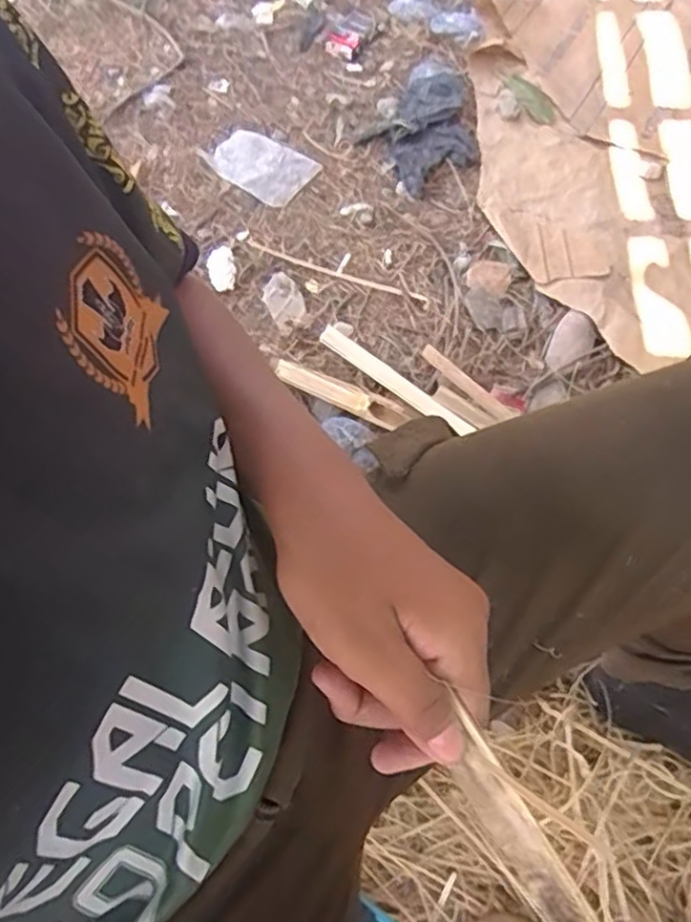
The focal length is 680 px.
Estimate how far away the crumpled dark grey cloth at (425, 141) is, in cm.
115.0
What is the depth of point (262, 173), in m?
1.095
